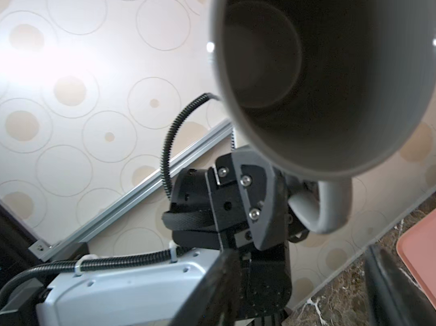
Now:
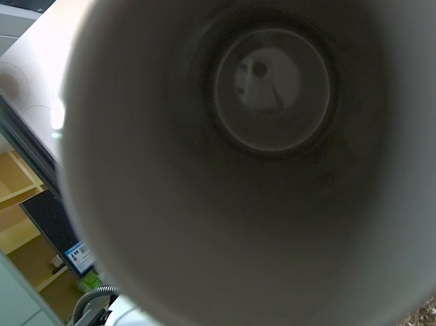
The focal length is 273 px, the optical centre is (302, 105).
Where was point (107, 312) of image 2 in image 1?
[46, 290]
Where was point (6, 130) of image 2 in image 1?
out of view
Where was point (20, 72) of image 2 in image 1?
out of view
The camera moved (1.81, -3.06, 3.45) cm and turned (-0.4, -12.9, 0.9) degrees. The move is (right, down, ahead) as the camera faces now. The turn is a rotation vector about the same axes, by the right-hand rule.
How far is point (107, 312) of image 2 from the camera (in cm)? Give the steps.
In image 1: (46, 290)
Lens distortion: small, but non-square pixels can throw off triangulation
Depth by eye ≈ 27.9 cm
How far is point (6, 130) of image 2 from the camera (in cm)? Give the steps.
In image 1: out of view, so can't triangulate
Depth by eye ≈ 58.5 cm
